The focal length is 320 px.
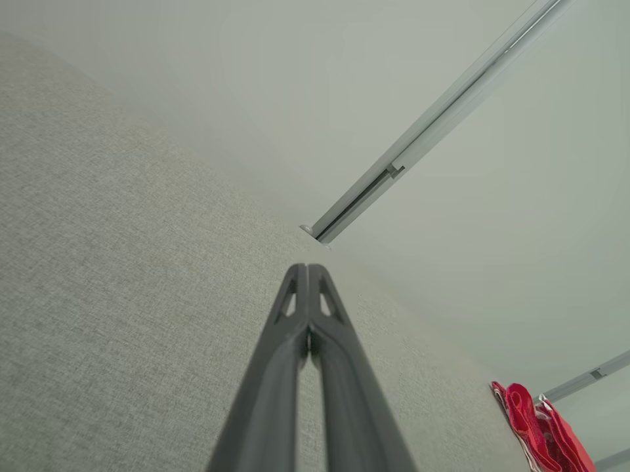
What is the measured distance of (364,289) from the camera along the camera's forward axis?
1.540ft

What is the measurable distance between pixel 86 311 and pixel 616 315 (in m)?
1.299

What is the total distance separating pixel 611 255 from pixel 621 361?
474mm

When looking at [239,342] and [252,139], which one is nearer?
[239,342]

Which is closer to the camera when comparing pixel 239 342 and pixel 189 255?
pixel 239 342

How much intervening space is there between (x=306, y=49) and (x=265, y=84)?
0.351 feet

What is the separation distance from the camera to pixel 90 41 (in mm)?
644

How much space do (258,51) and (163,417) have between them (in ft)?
2.192

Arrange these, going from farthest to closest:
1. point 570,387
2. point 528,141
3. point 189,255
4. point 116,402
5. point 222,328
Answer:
point 570,387, point 528,141, point 189,255, point 222,328, point 116,402

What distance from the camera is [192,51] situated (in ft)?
2.139

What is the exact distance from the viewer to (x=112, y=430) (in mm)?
153

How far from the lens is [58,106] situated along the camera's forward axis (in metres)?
0.296

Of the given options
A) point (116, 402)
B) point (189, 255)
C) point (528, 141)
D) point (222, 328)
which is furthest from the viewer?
point (528, 141)

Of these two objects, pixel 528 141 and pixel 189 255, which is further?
pixel 528 141

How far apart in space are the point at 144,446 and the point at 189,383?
41mm

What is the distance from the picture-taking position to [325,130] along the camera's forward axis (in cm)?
72.3

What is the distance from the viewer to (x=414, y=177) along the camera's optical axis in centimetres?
75.7

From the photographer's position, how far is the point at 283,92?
685mm

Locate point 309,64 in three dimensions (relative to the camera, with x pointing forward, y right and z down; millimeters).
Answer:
(660, -10, -344)

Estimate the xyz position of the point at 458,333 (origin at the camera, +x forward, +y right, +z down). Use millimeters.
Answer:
(991, 448, 305)

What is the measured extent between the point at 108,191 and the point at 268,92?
0.508m

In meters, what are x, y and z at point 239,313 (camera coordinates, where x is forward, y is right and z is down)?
(0.260, -0.061, 0.063)

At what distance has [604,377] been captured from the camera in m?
1.066
